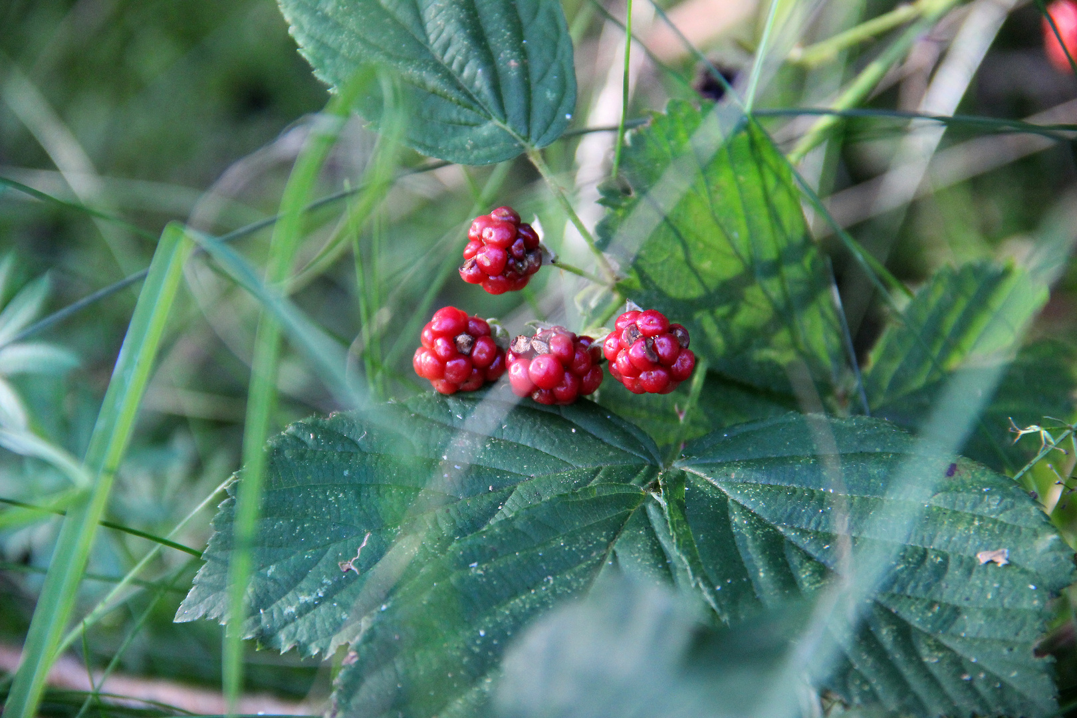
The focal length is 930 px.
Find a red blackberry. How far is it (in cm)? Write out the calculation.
Pixel: (554, 366)
Endpoints: (508, 365), (601, 367)
Apparent size = sqrt((601 - 508)**2 + (367 - 365)**2) = 93 px
Physical size ~ 1.1 cm
Depth = focal length * physical size / apparent size = 930 * 1.1 / 93 = 11.0 cm
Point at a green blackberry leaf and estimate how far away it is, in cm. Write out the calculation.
Pixel: (724, 248)
Endpoints: (649, 125), (823, 394)
Apparent size = sqrt((823 - 649)**2 + (394 - 125)**2) = 320 px
Physical size ~ 4.3 cm
Depth = focal length * physical size / apparent size = 930 * 4.3 / 320 = 12.5 cm
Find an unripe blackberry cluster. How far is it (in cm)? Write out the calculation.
Pixel: (546, 350)
Endpoints: (439, 312), (691, 366)
Apparent size = sqrt((691 - 439)**2 + (366 - 312)**2) = 258 px
Physical size ~ 3.0 cm
Depth = focal length * physical size / apparent size = 930 * 3.0 / 258 = 10.8 cm
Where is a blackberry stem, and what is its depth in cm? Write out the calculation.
Pixel: (572, 217)
Endpoints: (530, 147), (613, 284)
Apparent size = sqrt((613 - 530)**2 + (284 - 147)**2) = 160 px
Physical size ~ 2.0 cm
Depth = focal length * physical size / apparent size = 930 * 2.0 / 160 = 11.6 cm
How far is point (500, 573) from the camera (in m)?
0.10
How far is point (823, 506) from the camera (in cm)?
10.2
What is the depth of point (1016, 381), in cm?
13.4
